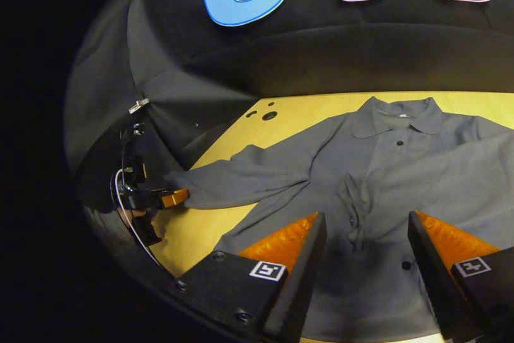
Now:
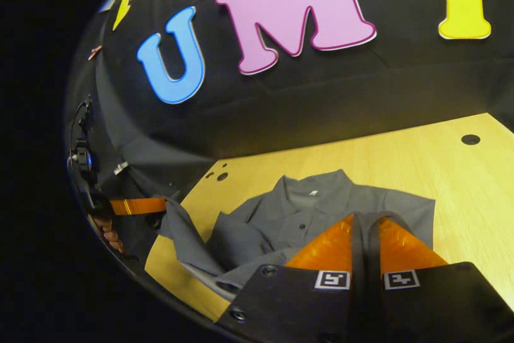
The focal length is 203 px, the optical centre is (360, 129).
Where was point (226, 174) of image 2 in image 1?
[274, 112]
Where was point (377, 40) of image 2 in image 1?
[490, 4]
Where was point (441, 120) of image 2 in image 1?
[512, 92]
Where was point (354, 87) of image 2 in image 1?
[455, 40]
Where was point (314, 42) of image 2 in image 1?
out of view
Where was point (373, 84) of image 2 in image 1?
[473, 41]
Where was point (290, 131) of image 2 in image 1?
[369, 72]
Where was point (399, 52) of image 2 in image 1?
[502, 20]
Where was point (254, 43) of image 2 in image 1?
out of view
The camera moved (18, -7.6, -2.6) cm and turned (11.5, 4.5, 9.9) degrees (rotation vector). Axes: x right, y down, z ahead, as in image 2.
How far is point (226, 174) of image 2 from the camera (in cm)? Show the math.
In image 1: (274, 112)
Lens distortion: too large to triangulate
Depth ~ 61.3 cm
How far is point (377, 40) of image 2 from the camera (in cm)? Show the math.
In image 1: (490, 4)
Lens distortion: too large to triangulate
Depth ~ 43.3 cm
